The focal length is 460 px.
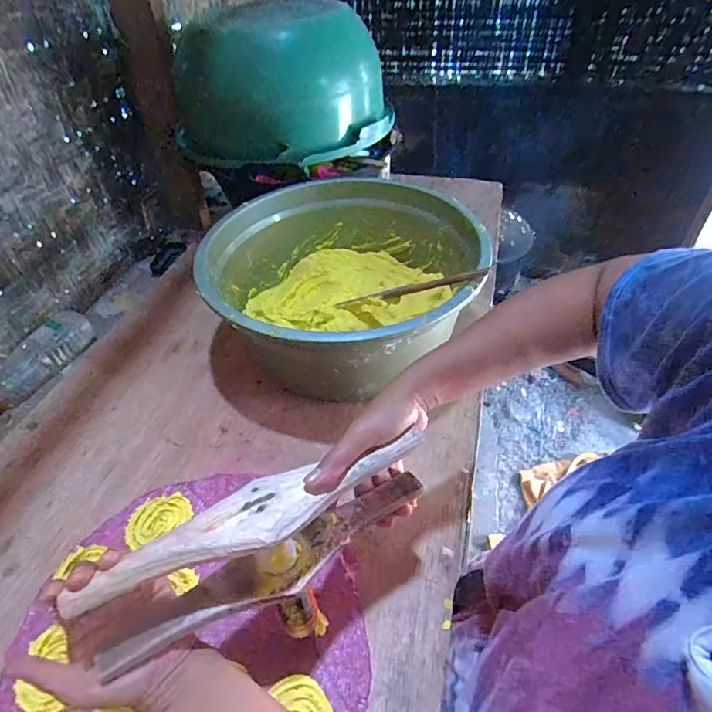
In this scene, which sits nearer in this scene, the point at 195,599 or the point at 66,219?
the point at 195,599

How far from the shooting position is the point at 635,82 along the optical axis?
6.231ft

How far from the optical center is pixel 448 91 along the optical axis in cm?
200.6

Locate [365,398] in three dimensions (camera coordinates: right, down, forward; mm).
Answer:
(14, 63, 682)

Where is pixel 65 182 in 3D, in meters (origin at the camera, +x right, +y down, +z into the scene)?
(-0.582, -0.347, 0.922)

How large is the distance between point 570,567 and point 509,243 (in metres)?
1.791

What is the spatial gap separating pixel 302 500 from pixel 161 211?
3.425ft

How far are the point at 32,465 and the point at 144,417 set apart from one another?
149 mm

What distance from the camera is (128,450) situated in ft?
2.100

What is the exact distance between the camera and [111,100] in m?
1.002

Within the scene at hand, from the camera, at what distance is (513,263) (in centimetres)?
192.7

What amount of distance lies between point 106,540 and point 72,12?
95.4 centimetres

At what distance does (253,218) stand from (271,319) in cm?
18.9

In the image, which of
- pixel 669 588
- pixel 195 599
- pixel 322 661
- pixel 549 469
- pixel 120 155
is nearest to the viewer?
pixel 669 588

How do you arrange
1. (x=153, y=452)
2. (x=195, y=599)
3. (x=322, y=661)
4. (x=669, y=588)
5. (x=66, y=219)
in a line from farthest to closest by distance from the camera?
(x=66, y=219) → (x=153, y=452) → (x=322, y=661) → (x=195, y=599) → (x=669, y=588)

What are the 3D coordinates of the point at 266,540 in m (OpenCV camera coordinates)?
(-0.067, 0.137, 0.342)

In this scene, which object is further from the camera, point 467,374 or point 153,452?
point 153,452

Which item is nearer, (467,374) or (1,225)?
(467,374)

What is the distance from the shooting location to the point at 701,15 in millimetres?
1592

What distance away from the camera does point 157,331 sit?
83.2 centimetres

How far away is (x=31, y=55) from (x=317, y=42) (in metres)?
0.502

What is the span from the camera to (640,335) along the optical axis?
13.52 inches

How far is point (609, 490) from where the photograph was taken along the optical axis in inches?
11.86
